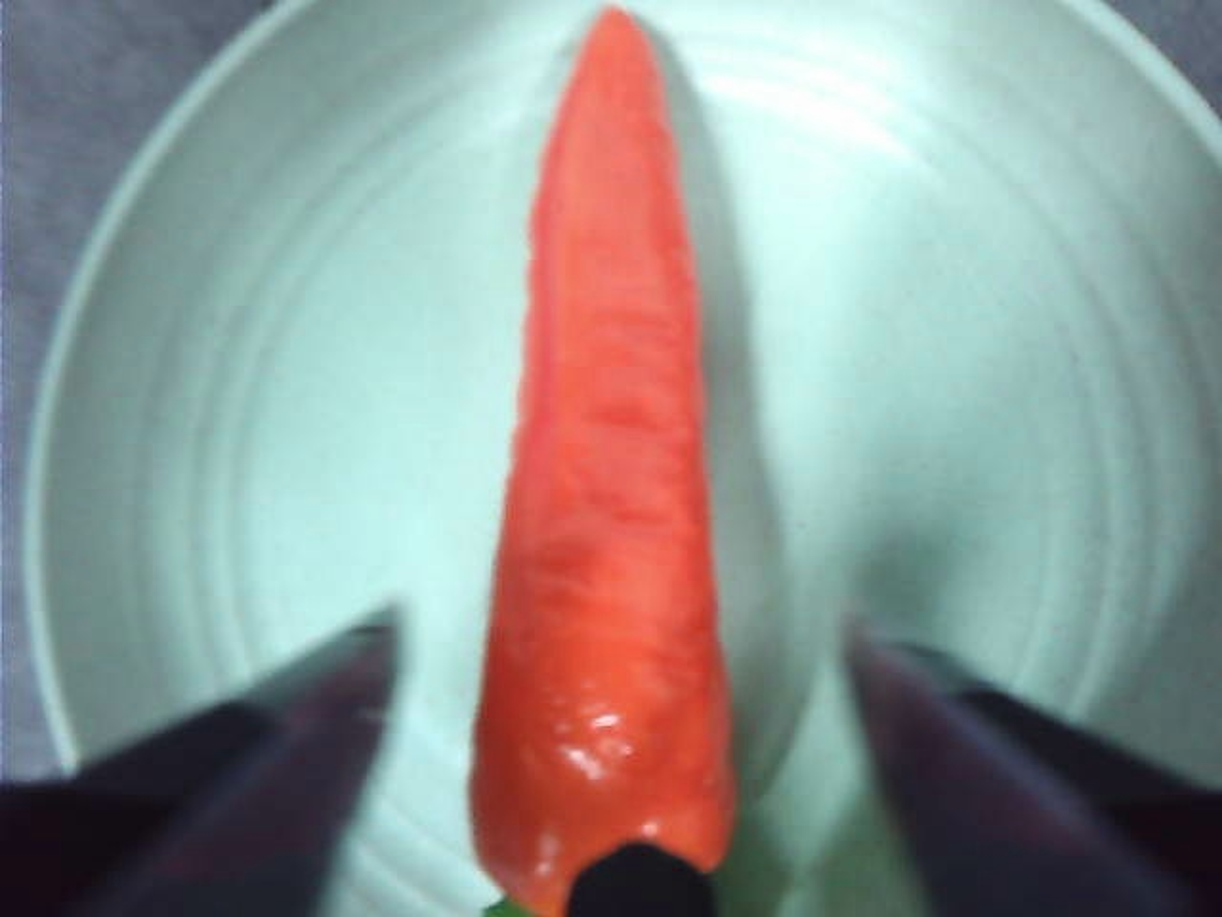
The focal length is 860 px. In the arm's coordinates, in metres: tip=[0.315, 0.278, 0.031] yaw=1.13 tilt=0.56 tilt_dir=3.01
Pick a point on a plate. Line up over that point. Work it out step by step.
Plate: pixel (957, 287)
Where the gripper would land: (625, 622)
Offset right in the picture ≈ 0.053 m
Offset up in the picture ≈ 0.056 m
Picture right, in the arm's axes = (cos(yaw), sin(yaw)) = (cos(1.13), sin(1.13)) = (0.427, 0.904)
Picture up, in the arm's axes = (-sin(yaw), cos(yaw)) = (-0.904, 0.427)
Move = offset right × picture right + offset up × picture up = 0.053 × (0.427, 0.904) + 0.056 × (-0.904, 0.427) = (-0.028, 0.072) m
Goal = tip + move = (0.315, 0.278) + (-0.028, 0.072) = (0.287, 0.350) m
Length of the move = √((-0.028)² + 0.072²) = 0.077 m
Lined up already (within 0.02 m)? 0.077 ≥ 0.02, so no
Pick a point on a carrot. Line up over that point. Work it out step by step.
Carrot: pixel (611, 535)
Where the gripper would land: (625, 622)
Offset right in the picture ≈ 0.001 m
Offset up in the picture ≈ 0.013 m
Picture right, in the arm's axes = (cos(yaw), sin(yaw)) = (cos(1.13), sin(1.13)) = (0.427, 0.904)
Picture up, in the arm's axes = (-sin(yaw), cos(yaw)) = (-0.904, 0.427)
Move = offset right × picture right + offset up × picture up = 0.001 × (0.427, 0.904) + 0.013 × (-0.904, 0.427) = (-0.011, 0.006) m
Goal = tip + move = (0.315, 0.278) + (-0.011, 0.006) = (0.304, 0.284) m
Length of the move = √((-0.011)² + 0.006²) = 0.013 m
Lined up already (within 0.02 m)? 0.013 < 0.02, so yes
